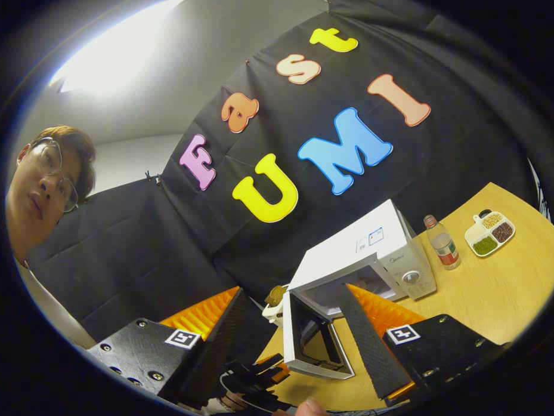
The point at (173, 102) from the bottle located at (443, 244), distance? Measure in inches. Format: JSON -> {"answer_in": 106.5}
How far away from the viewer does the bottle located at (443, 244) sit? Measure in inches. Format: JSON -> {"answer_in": 13.4}
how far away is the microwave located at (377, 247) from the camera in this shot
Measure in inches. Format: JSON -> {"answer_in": 15.7}
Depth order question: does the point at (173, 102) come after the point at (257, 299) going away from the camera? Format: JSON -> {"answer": true}
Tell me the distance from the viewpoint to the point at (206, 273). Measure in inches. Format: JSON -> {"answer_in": 46.2}
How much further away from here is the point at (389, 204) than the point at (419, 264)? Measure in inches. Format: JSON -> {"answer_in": 7.8}
